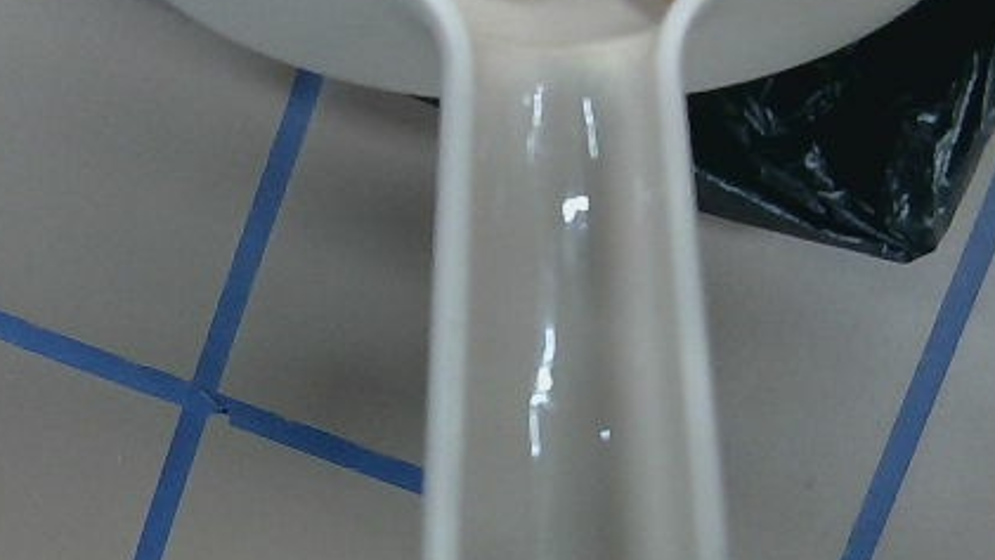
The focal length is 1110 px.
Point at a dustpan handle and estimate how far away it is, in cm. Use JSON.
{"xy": [570, 417], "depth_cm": 14.2}
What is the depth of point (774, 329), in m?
0.375
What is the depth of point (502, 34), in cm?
19.9
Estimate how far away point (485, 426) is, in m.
0.131
